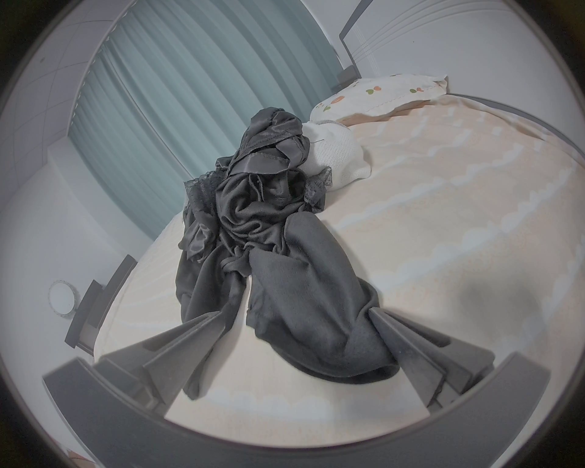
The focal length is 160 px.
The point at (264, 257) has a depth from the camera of 5.5 inches.
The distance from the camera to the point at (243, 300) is 6.4 inches.
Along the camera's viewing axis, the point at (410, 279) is 3.7 inches out.
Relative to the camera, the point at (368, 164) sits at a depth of 8.6 inches.
